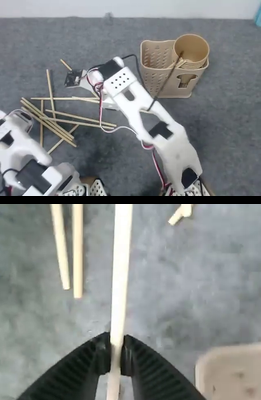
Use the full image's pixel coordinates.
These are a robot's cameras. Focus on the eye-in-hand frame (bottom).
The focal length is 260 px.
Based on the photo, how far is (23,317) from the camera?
19.6 centimetres

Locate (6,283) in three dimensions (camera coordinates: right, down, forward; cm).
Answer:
(-8.8, -1.3, 18.4)

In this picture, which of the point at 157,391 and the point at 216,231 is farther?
the point at 216,231

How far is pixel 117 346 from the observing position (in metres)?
0.129

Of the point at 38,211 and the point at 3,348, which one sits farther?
the point at 3,348

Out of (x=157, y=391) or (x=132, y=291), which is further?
(x=132, y=291)

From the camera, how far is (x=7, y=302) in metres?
0.190

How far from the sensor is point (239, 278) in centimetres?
19.5

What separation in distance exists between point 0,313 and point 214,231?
0.164 metres

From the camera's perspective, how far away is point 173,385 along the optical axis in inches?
3.77

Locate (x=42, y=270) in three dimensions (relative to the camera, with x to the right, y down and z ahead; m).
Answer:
(-0.061, -0.022, 0.182)

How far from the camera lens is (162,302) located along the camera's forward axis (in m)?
0.200

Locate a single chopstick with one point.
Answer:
(120, 247)

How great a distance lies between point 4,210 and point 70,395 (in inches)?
5.05

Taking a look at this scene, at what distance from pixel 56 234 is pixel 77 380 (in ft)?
0.346

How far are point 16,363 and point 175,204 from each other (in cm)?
17.0

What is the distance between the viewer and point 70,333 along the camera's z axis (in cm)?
20.5

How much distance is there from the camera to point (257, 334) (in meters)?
0.218
